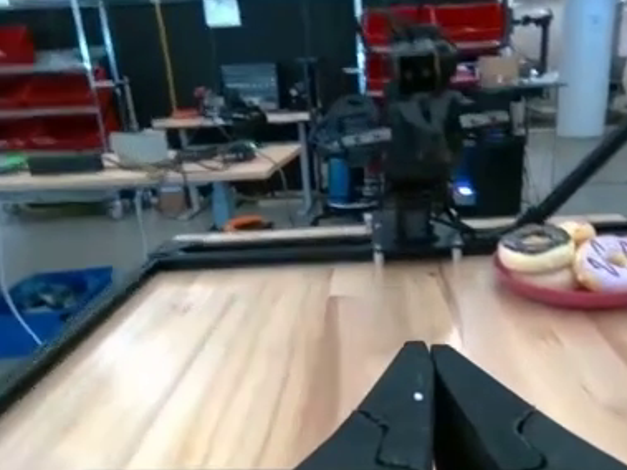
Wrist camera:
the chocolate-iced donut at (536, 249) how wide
78 millimeters
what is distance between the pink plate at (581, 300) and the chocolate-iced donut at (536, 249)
74 millimeters
